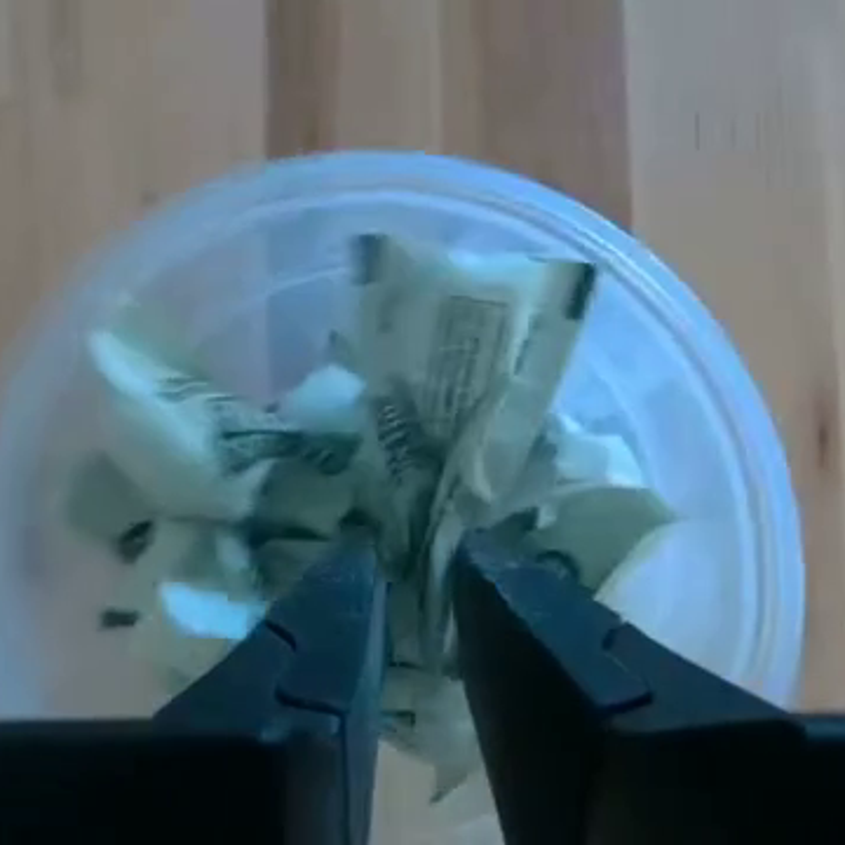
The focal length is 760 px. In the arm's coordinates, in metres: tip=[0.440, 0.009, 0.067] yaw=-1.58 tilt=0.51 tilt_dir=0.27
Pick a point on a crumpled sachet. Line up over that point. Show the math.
Crumpled sachet: pixel (463, 353)
Going straight down, the gripper lands at: (424, 554)
Offset right in the image ≈ 0.006 m
Offset up in the image ≈ 0.027 m
Image right, in the arm's axes = (cos(yaw), sin(yaw)) = (cos(-1.58), sin(-1.58)) = (-0.009, -1.000)
Image up, in the arm's axes = (-sin(yaw), cos(yaw)) = (1.000, -0.009)
Move = offset right * image right + offset up * image up = 0.006 * (-0.009, -1.000) + 0.027 * (1.000, -0.009) = (0.027, -0.006) m
Target = tip + move = (0.440, 0.009) + (0.027, -0.006) = (0.467, 0.003) m
Length of the move = sqrt(0.027^2 + (-0.006)^2) = 0.028 m
Lined up before the move (within 0.02 m)? 0.028 >= 0.02, so no
